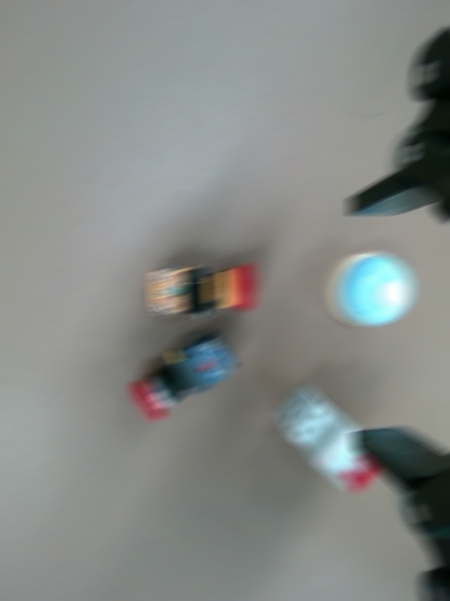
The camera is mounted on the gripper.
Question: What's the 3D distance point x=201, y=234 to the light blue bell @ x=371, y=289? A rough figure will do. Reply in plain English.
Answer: A string stretched from point x=201, y=234 to the light blue bell @ x=371, y=289 would measure 14 cm.

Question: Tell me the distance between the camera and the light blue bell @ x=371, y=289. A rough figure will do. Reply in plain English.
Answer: The light blue bell @ x=371, y=289 lies at roughly 29 cm from the camera.

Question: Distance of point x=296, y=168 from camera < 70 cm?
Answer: yes

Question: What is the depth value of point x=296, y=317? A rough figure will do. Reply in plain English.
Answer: Point x=296, y=317 has a depth from the camera of 32 cm.

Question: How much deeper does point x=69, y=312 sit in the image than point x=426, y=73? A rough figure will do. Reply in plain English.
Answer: How much farther point x=69, y=312 is than point x=426, y=73 from the camera: 19 cm.

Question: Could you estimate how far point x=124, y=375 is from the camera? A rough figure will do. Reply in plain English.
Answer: The distance between the lens and point x=124, y=375 is 30 cm.

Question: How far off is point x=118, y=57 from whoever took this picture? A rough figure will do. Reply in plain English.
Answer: The image puts point x=118, y=57 at a depth of 27 cm.

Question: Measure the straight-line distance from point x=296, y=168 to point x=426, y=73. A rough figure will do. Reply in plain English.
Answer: As the crow flies, point x=296, y=168 to point x=426, y=73 is 21 cm.

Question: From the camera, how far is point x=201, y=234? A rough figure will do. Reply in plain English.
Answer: Point x=201, y=234 lies at roughly 30 cm from the camera.

